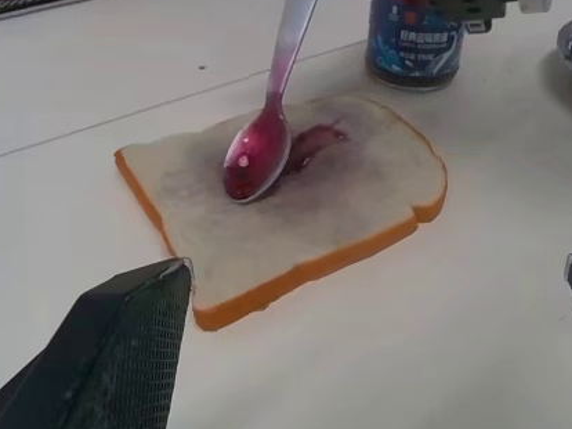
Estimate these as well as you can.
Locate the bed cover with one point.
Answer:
I don't see the bed cover anywhere in the frame.
